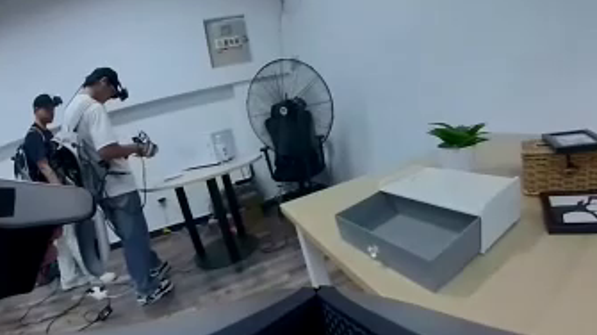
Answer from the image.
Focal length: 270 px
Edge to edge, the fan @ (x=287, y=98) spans 0.7 m.
